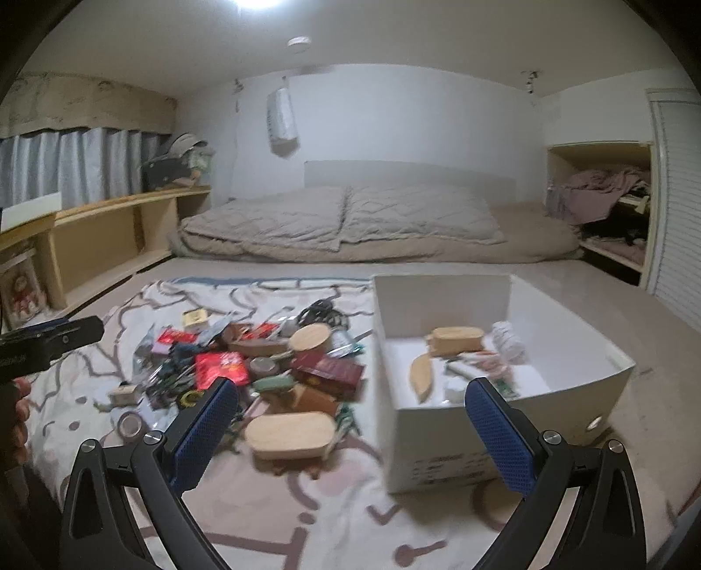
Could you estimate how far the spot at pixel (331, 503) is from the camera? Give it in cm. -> 18.8 cm
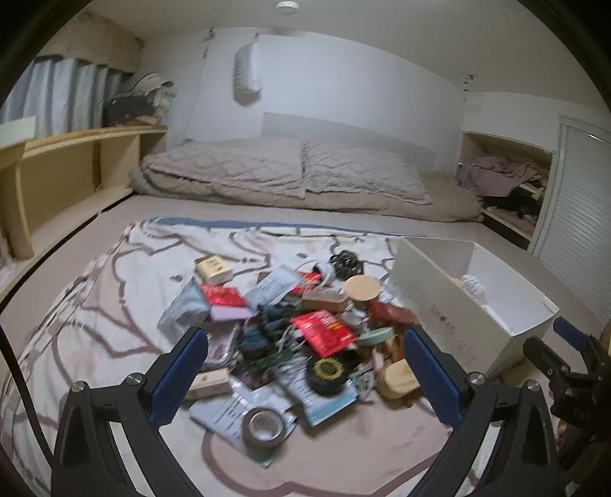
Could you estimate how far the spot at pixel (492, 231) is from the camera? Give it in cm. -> 110.5 cm
